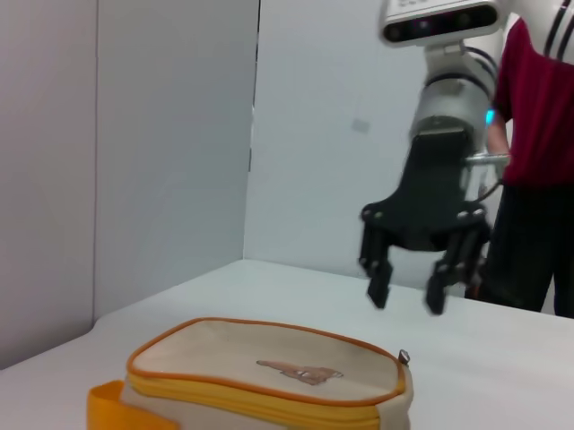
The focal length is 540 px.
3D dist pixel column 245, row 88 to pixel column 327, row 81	146 millimeters
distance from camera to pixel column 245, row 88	973 millimeters
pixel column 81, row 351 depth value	583 millimeters
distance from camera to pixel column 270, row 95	1003 millimeters
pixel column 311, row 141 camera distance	983 millimeters
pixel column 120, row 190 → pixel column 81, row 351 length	205 millimeters
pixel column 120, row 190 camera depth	686 millimeters
